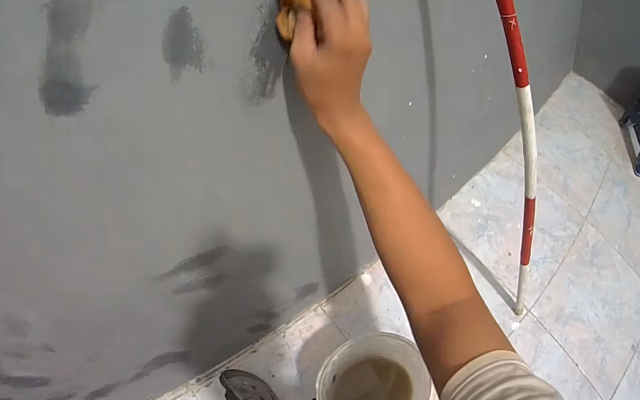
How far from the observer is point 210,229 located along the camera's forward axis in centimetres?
44.6

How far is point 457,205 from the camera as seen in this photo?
0.913m

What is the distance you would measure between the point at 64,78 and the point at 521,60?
50.9cm

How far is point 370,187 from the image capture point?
0.348 metres

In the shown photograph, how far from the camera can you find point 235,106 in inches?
14.14

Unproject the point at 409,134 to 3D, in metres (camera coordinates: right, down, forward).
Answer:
(0.172, -0.120, 0.607)

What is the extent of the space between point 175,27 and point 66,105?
127 millimetres

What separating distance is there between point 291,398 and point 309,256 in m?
0.344

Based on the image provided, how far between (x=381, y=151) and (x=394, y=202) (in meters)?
0.054

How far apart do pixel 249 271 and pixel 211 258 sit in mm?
95

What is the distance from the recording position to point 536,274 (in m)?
0.743

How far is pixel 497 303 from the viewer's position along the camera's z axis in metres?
0.727

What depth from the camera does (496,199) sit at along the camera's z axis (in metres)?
0.896

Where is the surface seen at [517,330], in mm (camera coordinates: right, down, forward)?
(497, 299, 666)

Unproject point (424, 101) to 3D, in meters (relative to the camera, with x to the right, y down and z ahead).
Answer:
(0.196, -0.177, 0.574)

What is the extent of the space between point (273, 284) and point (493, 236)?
0.615m

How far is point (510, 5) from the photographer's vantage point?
305 mm

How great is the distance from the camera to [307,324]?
77.6 cm
